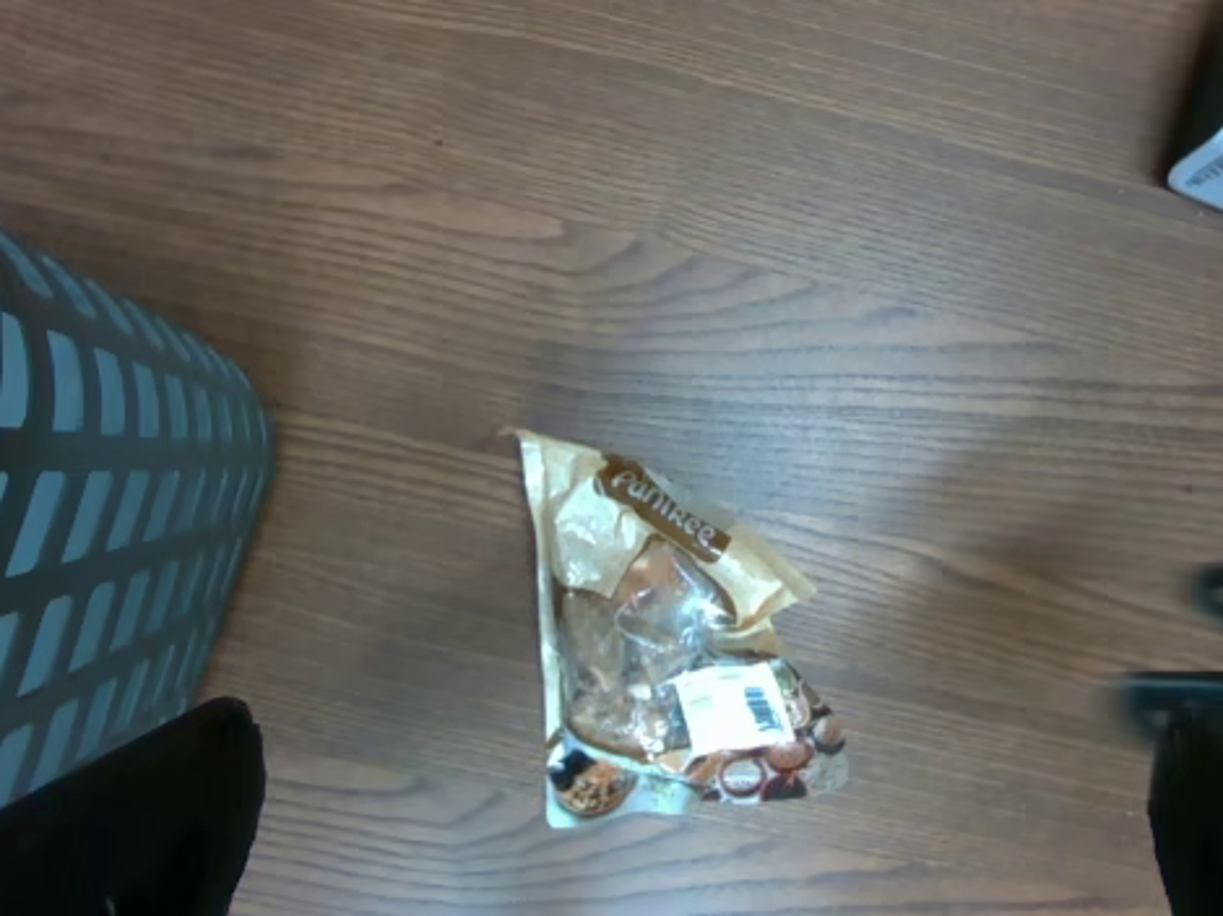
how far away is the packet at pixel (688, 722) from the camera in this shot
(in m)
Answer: 0.426
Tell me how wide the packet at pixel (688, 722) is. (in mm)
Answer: 124
